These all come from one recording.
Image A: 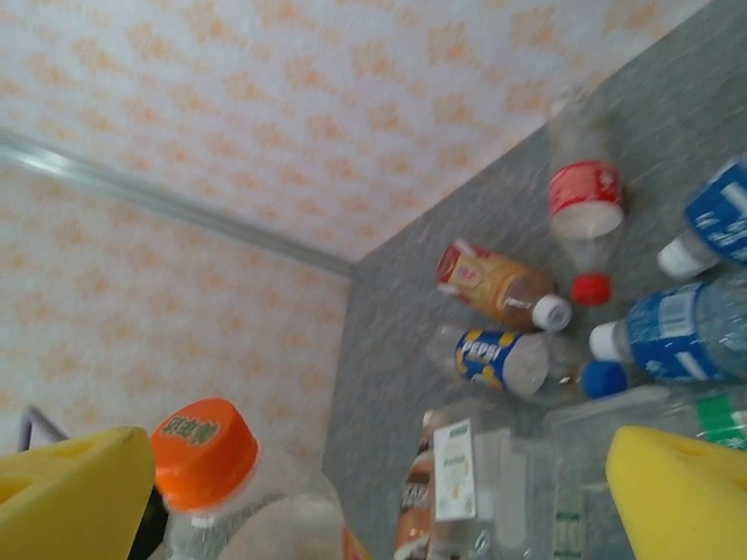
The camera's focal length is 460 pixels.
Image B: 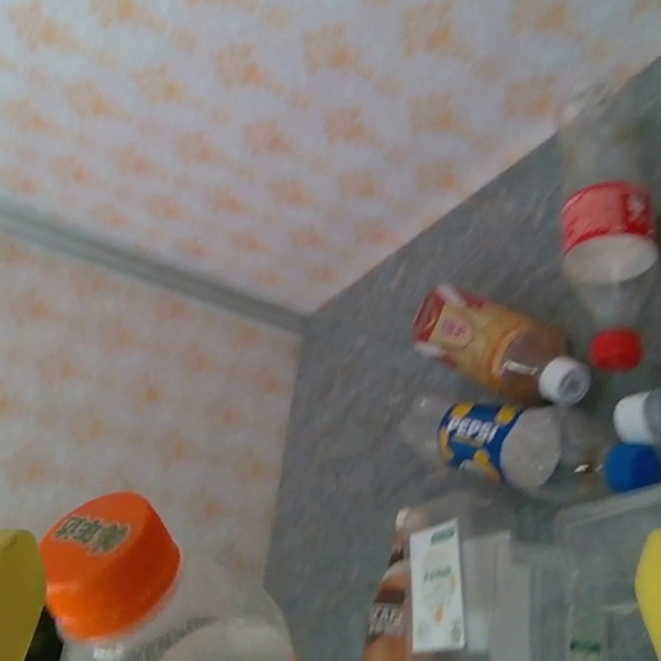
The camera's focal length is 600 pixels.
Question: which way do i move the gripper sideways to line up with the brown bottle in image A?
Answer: right

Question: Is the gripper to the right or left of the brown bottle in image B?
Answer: left

